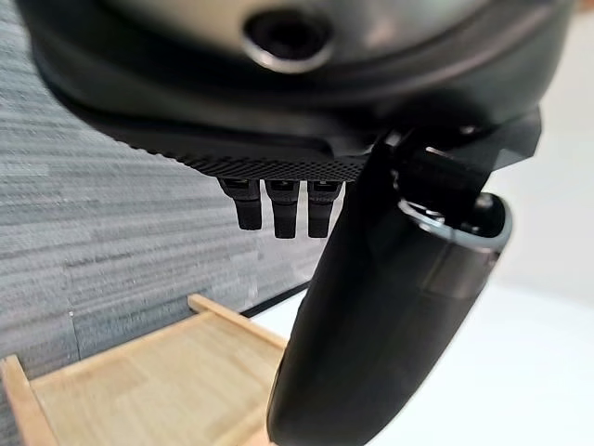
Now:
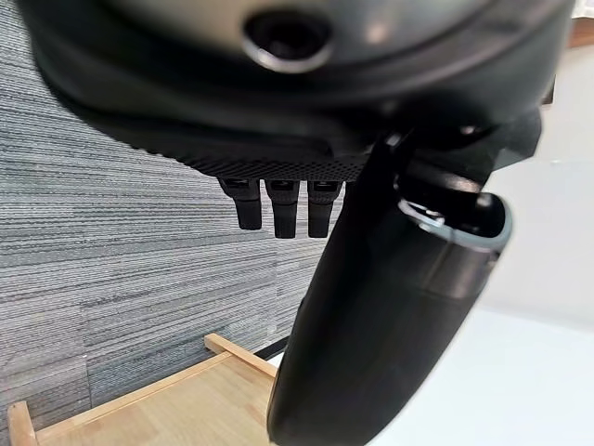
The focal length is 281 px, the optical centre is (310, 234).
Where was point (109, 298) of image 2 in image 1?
[92, 259]
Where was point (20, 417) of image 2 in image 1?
[13, 369]
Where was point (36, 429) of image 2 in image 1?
[29, 379]
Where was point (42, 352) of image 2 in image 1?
[28, 310]
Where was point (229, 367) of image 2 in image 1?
[213, 324]
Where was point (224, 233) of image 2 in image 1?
[204, 198]
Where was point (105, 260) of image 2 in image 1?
[85, 222]
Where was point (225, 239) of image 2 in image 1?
[206, 204]
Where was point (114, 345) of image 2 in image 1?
[99, 303]
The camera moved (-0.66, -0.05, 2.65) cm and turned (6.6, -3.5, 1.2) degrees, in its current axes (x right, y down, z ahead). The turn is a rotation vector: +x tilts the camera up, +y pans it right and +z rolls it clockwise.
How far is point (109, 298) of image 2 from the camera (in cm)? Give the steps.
In image 1: (92, 259)
Lens distortion: small
Corrected for the turn = (92, 259) rotated by (-6.6, 3.5, -1.2) degrees = (116, 295)
Parallax in x = 116 - 109 = 7 px, too small to triangulate
Depth by eye ≈ 54.4 cm
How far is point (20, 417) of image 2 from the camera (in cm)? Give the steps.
In image 1: (13, 369)
Lens distortion: too large to triangulate
Depth by eye ≈ 42.2 cm
